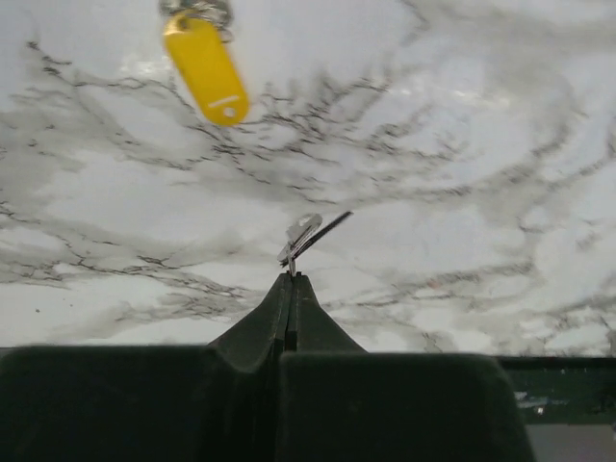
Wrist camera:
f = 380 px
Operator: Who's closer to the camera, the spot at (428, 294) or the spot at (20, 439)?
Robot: the spot at (20, 439)
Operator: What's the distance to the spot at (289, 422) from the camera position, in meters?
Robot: roughly 0.03 meters
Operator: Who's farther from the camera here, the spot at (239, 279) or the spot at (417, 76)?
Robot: the spot at (239, 279)
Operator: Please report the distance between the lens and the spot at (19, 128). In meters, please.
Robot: roughly 0.17 meters
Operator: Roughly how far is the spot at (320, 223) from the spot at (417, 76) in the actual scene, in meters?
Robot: roughly 0.09 meters
